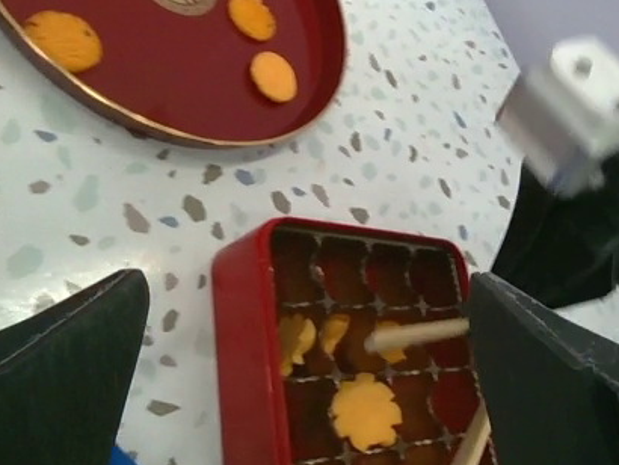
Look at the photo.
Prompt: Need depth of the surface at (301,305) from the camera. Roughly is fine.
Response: 35cm from the camera.

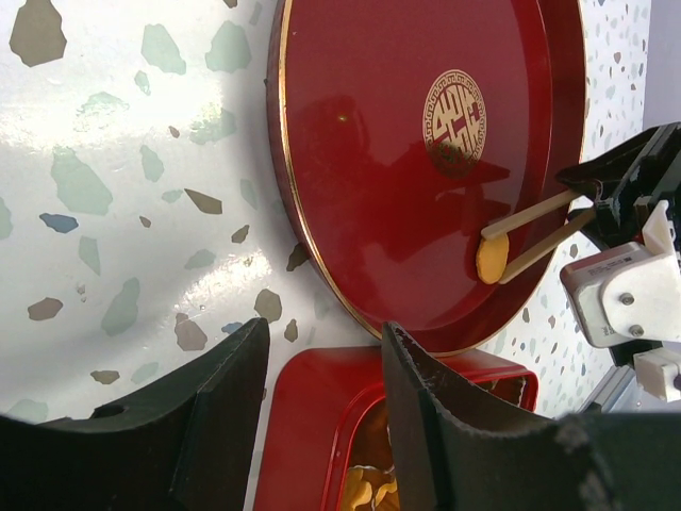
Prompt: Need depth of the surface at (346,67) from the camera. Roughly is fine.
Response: 21cm from the camera.

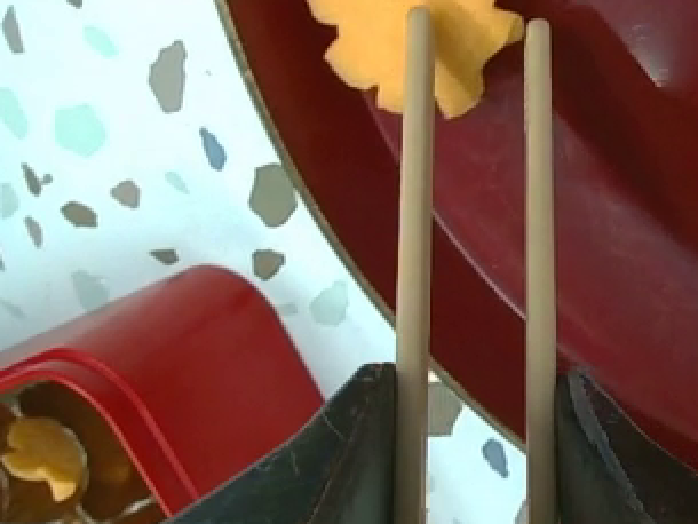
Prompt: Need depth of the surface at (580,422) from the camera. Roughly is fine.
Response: 11cm from the camera.

